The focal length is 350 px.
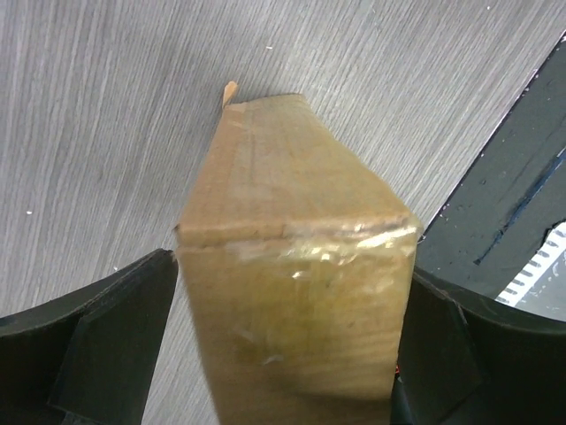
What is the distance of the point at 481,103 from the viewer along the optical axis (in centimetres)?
24.6

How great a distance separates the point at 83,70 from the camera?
21.8 centimetres

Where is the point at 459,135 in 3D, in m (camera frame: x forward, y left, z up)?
(0.255, -0.130, 0.058)

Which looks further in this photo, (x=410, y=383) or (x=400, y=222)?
(x=410, y=383)

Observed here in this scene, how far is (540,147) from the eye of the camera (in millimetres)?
264

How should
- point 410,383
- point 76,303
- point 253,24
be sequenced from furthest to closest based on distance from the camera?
point 253,24, point 410,383, point 76,303

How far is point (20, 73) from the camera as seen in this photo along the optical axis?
0.216 m

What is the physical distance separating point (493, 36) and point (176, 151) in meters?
0.228

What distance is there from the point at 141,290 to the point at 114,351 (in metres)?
0.021

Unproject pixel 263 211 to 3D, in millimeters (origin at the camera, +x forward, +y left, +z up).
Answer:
(74, 4, 1)

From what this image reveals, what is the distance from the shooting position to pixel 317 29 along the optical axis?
0.219 m

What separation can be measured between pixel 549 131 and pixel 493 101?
0.182ft

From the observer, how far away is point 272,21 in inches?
8.48

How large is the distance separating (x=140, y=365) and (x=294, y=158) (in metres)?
0.082

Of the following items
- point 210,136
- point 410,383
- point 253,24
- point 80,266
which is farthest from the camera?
point 80,266

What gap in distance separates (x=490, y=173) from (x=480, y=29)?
0.104 meters

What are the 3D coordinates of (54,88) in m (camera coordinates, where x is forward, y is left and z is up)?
(0.221, 0.147, 0.081)

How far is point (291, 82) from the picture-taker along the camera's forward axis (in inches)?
9.09

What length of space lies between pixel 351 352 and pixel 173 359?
11.23 inches

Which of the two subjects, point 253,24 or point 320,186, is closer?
point 320,186

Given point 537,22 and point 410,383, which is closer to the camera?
point 410,383

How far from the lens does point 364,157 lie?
256 millimetres

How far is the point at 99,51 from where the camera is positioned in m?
0.214
